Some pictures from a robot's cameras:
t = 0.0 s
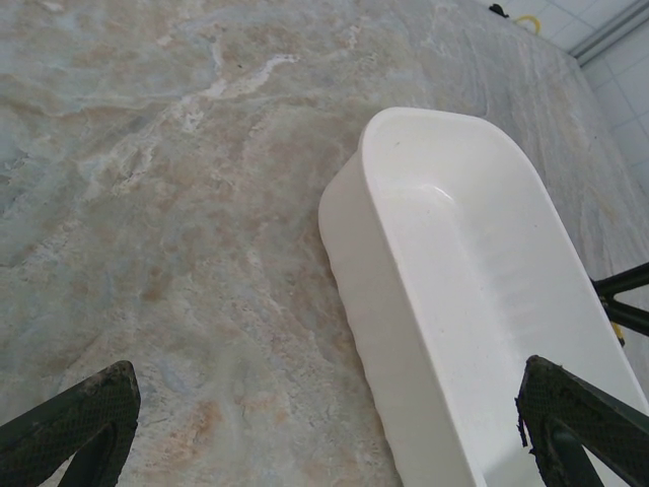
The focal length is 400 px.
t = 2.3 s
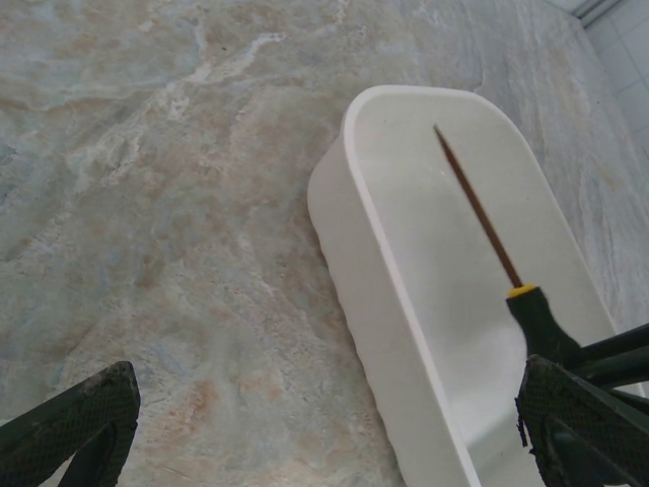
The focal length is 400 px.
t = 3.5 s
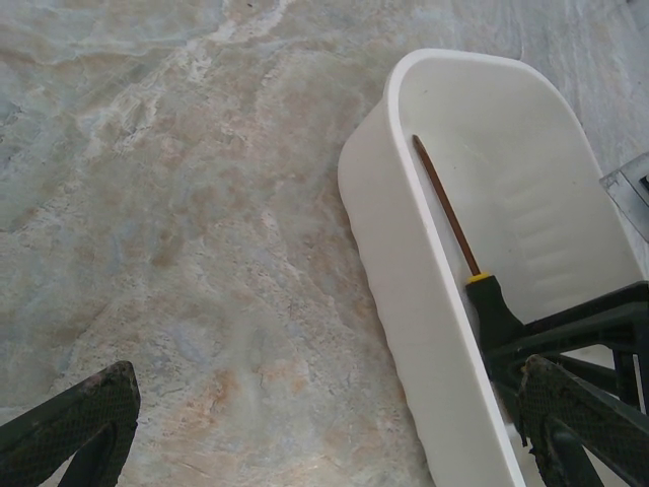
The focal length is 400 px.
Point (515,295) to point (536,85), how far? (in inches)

5.3 inches

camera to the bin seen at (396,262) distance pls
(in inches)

7.1 inches

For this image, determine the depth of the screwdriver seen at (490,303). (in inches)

9.1 inches

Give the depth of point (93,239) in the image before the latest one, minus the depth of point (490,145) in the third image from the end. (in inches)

-3.6 inches

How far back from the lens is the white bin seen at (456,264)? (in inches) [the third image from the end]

11.5 inches

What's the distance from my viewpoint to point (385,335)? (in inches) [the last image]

8.3 inches

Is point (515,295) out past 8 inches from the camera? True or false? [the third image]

true

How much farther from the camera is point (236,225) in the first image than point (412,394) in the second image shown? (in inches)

1.3 inches

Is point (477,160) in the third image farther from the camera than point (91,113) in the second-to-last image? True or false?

true

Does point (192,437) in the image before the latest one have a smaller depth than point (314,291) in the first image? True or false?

true

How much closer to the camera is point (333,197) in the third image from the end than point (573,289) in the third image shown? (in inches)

2.1 inches

